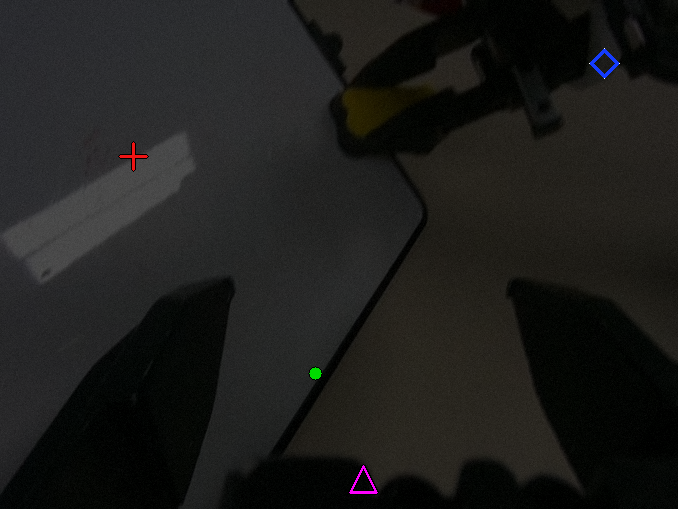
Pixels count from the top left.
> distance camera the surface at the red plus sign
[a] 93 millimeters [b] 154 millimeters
[b] 154 millimeters
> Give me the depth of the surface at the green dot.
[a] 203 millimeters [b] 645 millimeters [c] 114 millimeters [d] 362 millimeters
[a] 203 millimeters
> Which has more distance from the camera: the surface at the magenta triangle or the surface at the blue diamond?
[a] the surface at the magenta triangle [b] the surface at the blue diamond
[b] the surface at the blue diamond
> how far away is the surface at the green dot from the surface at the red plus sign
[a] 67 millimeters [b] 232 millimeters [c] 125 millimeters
[c] 125 millimeters
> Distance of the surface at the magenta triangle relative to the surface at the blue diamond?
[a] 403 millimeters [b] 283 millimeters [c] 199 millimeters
[c] 199 millimeters
